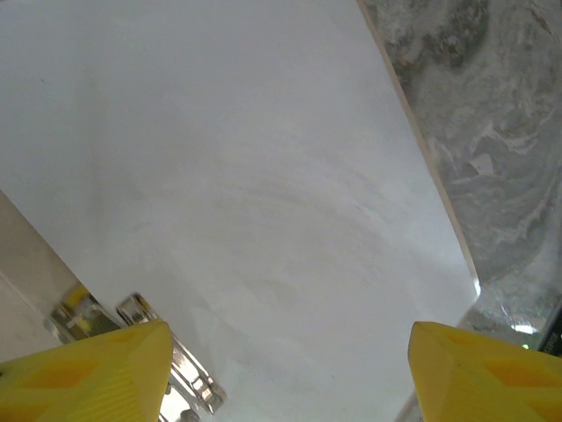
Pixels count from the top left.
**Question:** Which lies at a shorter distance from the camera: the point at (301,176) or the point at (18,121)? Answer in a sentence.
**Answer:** The point at (18,121) is in front.

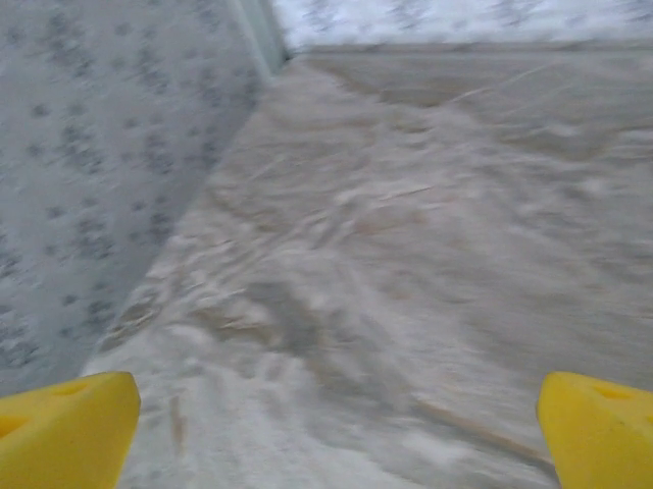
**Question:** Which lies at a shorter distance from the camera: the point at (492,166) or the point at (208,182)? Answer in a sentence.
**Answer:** The point at (492,166) is in front.

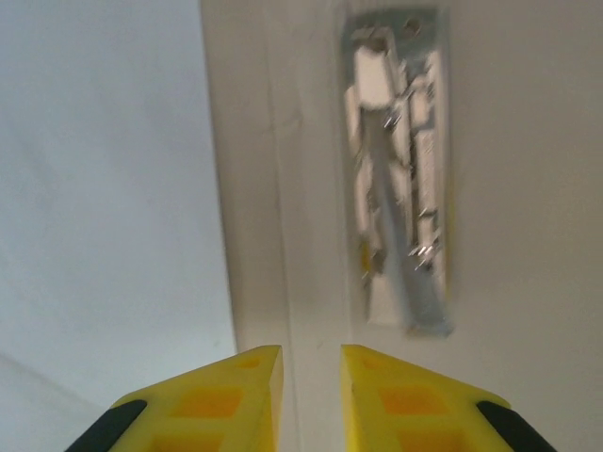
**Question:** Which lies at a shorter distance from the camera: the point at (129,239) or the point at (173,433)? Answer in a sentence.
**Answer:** The point at (173,433) is in front.

